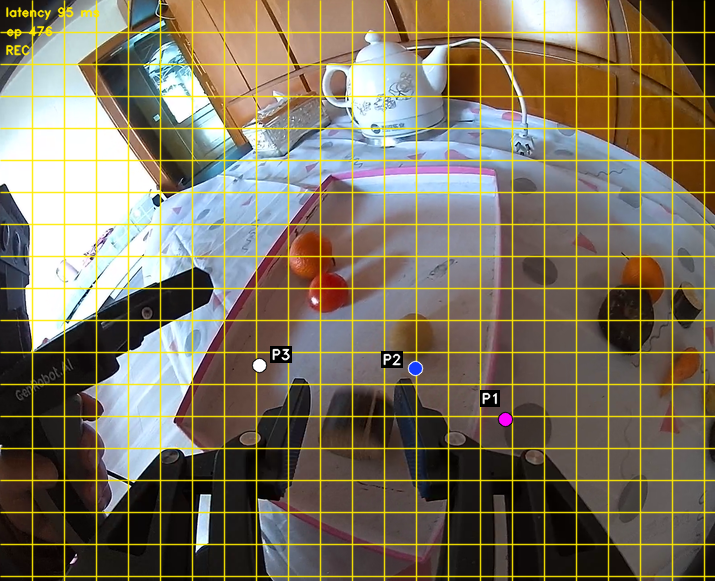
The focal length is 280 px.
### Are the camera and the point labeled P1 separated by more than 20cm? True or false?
false

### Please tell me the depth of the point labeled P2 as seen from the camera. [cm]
16.2cm

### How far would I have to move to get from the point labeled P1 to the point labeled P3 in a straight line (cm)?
17.5cm

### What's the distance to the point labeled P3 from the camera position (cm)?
19.8cm

